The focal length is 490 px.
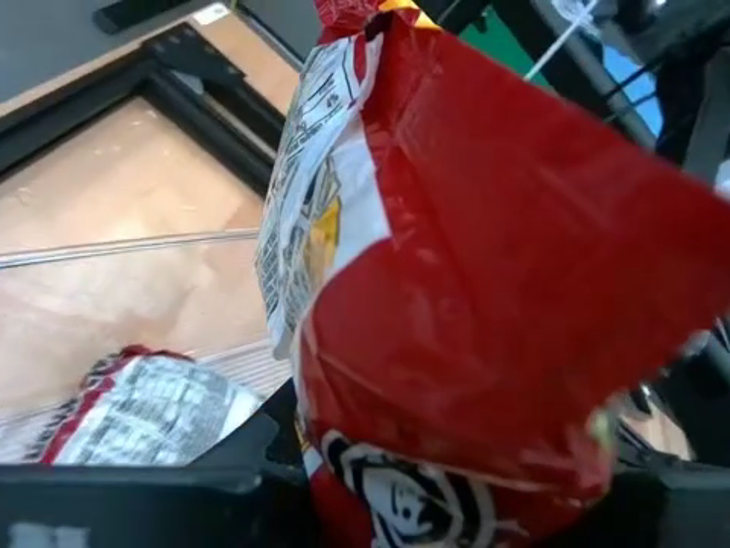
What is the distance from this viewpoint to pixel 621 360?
0.174 feet

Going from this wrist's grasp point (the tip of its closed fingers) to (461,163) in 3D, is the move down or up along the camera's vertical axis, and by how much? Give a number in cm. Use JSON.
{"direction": "up", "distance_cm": 3.5}

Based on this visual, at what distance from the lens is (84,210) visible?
0.262 meters

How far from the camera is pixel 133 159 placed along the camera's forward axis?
0.301m

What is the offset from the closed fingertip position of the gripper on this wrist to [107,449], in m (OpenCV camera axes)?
(-0.100, 0.047, 0.070)

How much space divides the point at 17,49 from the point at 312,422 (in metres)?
1.619

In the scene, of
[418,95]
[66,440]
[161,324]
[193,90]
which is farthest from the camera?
[193,90]

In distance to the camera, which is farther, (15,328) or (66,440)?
(15,328)

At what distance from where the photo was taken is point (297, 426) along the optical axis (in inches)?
2.69

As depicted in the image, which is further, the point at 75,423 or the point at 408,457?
the point at 75,423

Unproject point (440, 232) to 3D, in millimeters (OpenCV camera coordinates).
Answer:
(9, -5, 64)

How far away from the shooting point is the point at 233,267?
313 mm

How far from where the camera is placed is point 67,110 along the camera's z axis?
0.272 metres

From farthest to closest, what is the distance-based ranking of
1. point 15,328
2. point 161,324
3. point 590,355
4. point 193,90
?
point 193,90 → point 161,324 → point 15,328 → point 590,355

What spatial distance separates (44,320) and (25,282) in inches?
0.85

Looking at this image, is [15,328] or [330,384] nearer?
[330,384]

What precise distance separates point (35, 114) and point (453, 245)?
0.926ft

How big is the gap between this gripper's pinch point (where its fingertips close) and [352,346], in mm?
46

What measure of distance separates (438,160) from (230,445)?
47 millimetres

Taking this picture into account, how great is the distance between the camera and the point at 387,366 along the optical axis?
0.202 ft

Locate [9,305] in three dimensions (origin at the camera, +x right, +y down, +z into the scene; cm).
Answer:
(-16.5, 1.4, 21.5)

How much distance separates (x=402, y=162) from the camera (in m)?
0.073

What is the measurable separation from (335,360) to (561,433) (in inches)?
1.11

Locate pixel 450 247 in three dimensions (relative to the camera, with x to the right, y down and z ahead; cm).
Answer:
(1.1, -0.3, 6.3)

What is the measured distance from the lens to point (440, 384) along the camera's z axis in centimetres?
5.9

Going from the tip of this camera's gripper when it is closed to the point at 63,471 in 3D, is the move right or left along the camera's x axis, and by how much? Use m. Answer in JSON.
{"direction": "left", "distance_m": 0.024}

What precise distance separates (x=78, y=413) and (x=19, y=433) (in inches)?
1.35
